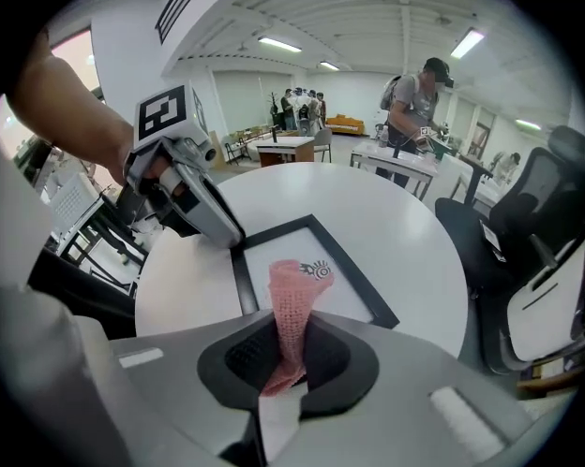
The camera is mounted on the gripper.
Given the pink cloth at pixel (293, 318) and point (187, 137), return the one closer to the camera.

the pink cloth at pixel (293, 318)

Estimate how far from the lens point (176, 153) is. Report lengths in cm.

10.4cm

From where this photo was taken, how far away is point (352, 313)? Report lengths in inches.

4.3in

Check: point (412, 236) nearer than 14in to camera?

yes

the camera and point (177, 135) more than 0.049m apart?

yes

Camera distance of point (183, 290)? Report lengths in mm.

137mm

